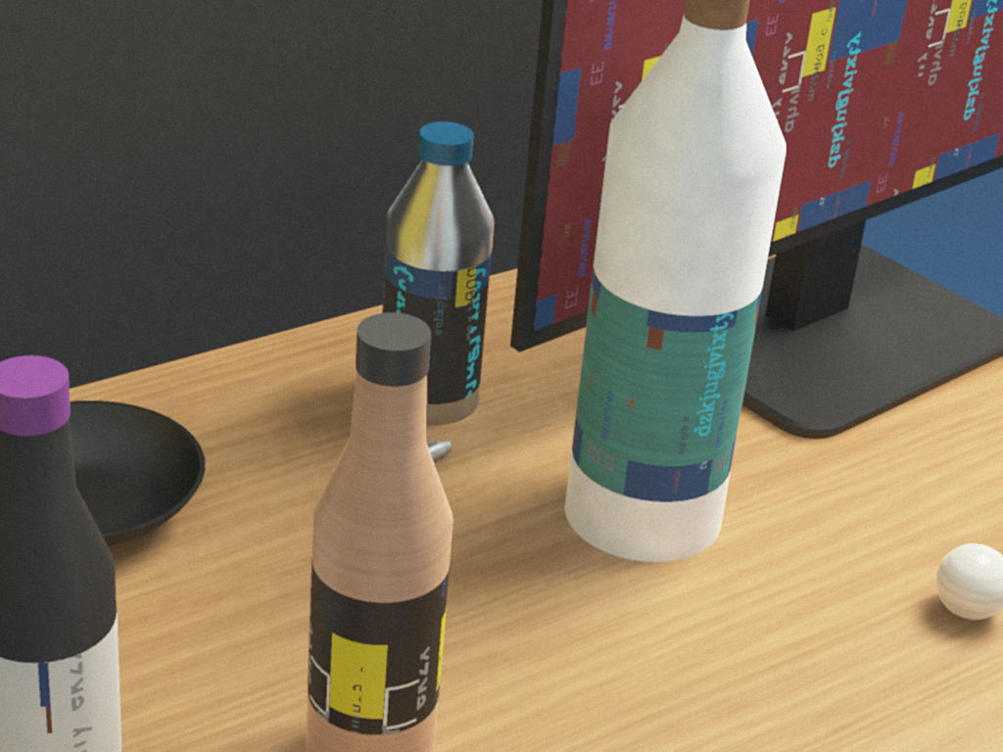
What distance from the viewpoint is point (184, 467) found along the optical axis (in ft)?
3.456

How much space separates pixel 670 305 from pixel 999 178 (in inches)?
86.66

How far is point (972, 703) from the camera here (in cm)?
96.6

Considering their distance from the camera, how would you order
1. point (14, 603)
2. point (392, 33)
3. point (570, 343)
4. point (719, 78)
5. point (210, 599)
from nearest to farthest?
point (14, 603), point (719, 78), point (210, 599), point (570, 343), point (392, 33)

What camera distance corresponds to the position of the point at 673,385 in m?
0.984

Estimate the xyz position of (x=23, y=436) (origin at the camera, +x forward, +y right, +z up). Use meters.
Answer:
(0.727, -0.180, -0.023)

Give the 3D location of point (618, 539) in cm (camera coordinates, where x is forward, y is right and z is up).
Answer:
(104.0, 6.3, -8.8)

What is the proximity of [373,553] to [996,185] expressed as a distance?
2.383 m

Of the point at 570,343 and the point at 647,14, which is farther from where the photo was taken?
the point at 570,343

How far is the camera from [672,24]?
101.5 centimetres

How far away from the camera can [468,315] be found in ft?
3.638

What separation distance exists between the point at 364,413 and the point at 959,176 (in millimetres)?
628

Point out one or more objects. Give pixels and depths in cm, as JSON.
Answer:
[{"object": "ball", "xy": [972, 582], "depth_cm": 100.0}]

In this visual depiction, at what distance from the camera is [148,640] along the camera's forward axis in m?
0.957

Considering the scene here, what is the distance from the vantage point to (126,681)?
3.052 ft

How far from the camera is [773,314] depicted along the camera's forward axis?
1.258 metres

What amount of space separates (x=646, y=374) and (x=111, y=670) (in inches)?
12.81

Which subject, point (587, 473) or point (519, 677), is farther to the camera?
point (587, 473)
